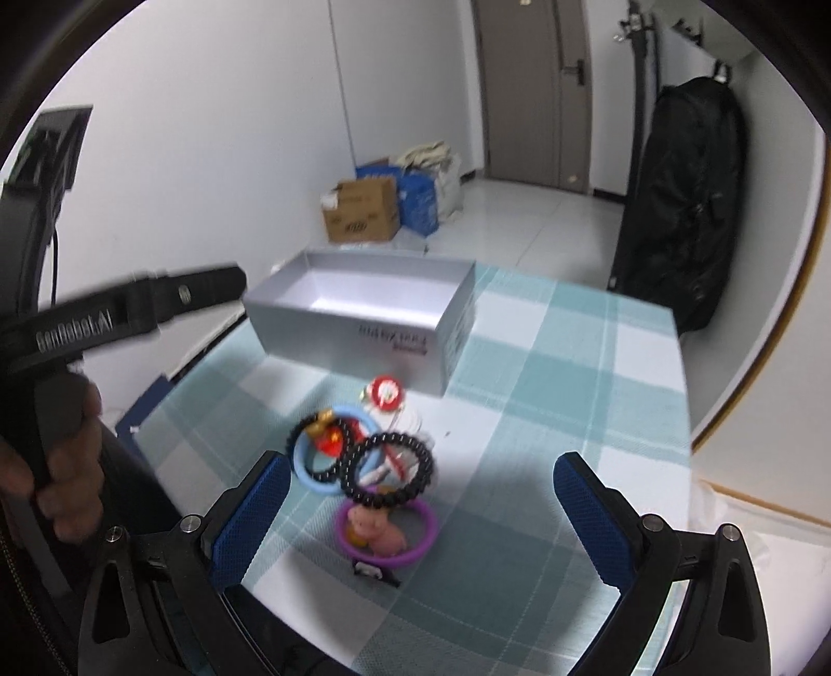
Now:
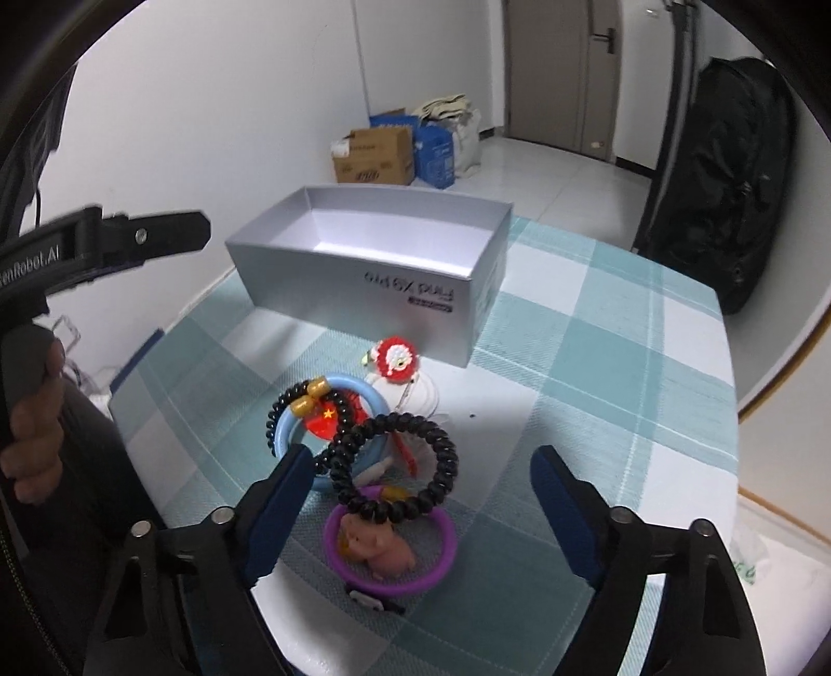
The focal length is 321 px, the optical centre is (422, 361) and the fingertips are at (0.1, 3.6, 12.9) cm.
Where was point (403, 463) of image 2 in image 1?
[395, 471]
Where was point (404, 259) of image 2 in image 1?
[388, 313]
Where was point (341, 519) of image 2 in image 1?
[347, 513]
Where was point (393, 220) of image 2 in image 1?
[379, 280]
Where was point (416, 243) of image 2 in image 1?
[398, 299]
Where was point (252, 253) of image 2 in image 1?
[262, 311]
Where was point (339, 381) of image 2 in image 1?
[343, 411]
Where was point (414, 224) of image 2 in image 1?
[396, 283]
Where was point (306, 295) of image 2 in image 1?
[310, 345]
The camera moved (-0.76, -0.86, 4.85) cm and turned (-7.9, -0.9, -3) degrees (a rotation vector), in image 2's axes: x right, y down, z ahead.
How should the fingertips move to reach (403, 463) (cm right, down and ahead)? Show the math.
Match in image 1: (395, 471)
Lens distortion: small
With the camera's turn undone = (395, 471) rotated by (7.9, 0.9, 3) degrees = (397, 422)
Shift in y = 422 - 463 = -41 px
Pixels from centre = 422 - 361 = 61 px
Depth = (focal length · move down - pixels from centre · move ahead) / shift = (321 · (-0.86) - 61 · 4.85) / (-41) = (-276.06 - 295.85) / (-41) = -571.91 / (-41) = 13.9 cm
Right of the camera ≈ -0.9 cm
Down from the camera ≈ 4.7 cm
Offset = (right, down, depth) - fingertips = (-0.9, 4.7, 13.9) - (0.1, 3.6, 12.9) = (-1.0, 1.1, 1.0) cm
Between the fingers? maybe
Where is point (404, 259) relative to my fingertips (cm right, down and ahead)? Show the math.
Match in image 1: (388, 313)
Lens distortion: small
With the camera's turn undone = (388, 313) rotated by (7.9, 0.9, 3) degrees = (396, 265)
Shift in x = 396 - 404 = -8 px, too small to triangulate
Depth by eye ≈ 25.6 cm
Right of the camera ≈ -1.5 cm
Down from the camera ≈ -8.4 cm
Offset = (right, down, depth) - fingertips = (-1.5, -8.4, 25.6) - (0.1, 3.6, 12.9) = (-1.6, -12.0, 12.7) cm
Between the fingers? no
